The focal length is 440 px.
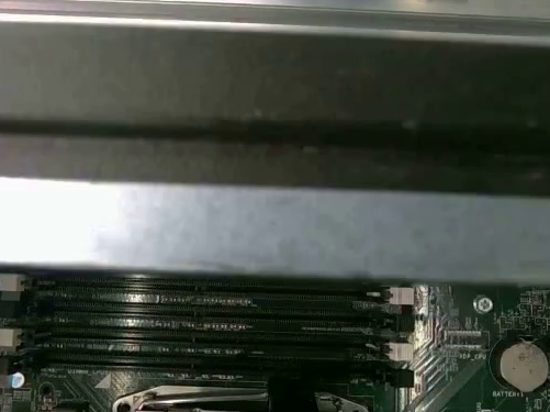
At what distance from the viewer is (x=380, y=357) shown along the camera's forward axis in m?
0.168

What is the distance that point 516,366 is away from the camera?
17.3 centimetres

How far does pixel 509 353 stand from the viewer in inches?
6.83

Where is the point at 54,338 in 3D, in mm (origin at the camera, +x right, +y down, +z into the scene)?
(-89, 53, 169)

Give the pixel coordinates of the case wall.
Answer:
[244, 225]

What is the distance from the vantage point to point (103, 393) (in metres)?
0.168

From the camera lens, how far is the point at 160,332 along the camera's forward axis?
172 mm

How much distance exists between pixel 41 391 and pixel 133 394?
0.123 feet

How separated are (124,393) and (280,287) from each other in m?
0.076

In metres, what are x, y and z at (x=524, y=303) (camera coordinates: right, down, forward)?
(0.105, 0.041, 0.182)

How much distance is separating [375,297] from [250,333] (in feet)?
0.170

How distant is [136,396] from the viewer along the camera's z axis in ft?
0.551

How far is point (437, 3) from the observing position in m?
0.229

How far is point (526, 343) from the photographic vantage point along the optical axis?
6.85 inches

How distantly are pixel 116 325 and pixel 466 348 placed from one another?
0.471 feet
